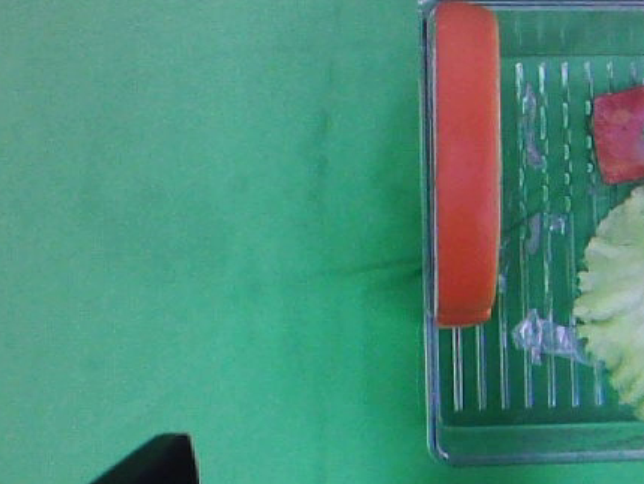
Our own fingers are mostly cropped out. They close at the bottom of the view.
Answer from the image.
Shift the hand to face the red strip at <468, 158>: how much over and up or down?
A. 1.5cm to the right, 2.9cm down
B. 1.5cm to the right, 2.9cm up
Answer: B
How far should the end effector advance along its axis to be level with the red strip at <468, 158>?
A. 12.3cm
B. 7.9cm
C. 3.3cm
D. 5.1cm
Answer: A
